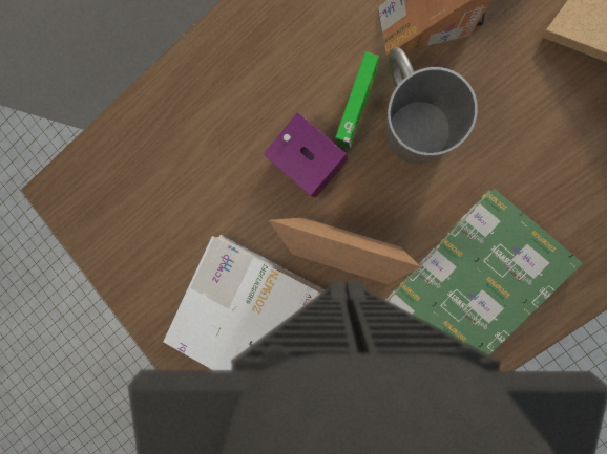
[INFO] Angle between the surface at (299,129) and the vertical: 90 deg
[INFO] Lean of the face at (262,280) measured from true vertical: 90 deg
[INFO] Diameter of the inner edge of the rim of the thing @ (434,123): 0.074 m
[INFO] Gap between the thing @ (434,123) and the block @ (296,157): 0.047 m
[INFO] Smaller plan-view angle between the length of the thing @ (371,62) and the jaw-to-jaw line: 71 deg
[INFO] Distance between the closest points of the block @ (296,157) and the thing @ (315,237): 0.027 m
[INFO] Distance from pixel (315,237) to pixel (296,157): 0.135 m
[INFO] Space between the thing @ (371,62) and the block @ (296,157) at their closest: 0.006 m
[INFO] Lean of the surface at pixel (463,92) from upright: 2 deg
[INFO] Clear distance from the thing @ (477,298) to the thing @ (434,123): 0.065 m
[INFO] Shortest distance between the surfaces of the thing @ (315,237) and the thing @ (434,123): 0.091 m
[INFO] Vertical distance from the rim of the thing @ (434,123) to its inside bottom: 0.083 m
